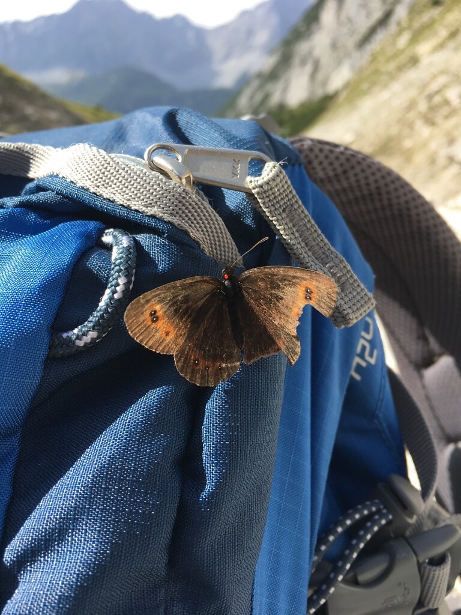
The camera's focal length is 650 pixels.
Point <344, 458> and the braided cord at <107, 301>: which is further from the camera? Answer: point <344, 458>
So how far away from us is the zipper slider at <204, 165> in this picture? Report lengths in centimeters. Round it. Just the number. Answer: 14
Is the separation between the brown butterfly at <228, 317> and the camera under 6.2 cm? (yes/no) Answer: No
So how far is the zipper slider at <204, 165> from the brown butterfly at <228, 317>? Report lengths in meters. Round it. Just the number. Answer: 0.03
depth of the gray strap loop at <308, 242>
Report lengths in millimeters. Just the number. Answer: 141
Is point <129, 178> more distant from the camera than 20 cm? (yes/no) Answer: No
